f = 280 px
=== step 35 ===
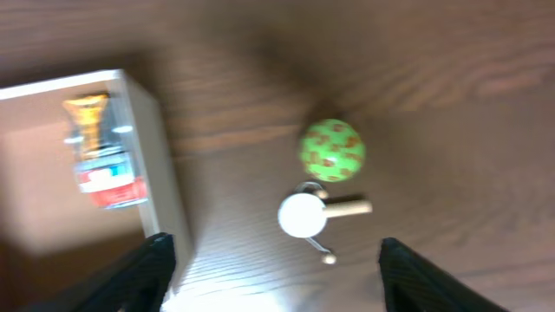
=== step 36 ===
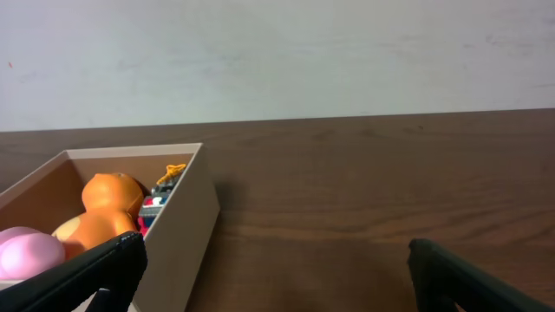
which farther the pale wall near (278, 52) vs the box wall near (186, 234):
the pale wall
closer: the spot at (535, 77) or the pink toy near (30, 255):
the pink toy near (30, 255)
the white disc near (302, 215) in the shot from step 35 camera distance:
326 mm
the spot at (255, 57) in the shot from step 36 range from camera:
567 mm
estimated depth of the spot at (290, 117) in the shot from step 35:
334 mm
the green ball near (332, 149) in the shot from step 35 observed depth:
273 mm
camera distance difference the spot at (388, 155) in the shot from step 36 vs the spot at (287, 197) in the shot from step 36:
65 mm
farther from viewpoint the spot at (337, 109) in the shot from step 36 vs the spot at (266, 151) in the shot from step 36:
the spot at (337, 109) in the shot from step 36
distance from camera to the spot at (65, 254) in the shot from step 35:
298 mm
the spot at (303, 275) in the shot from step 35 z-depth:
325 mm
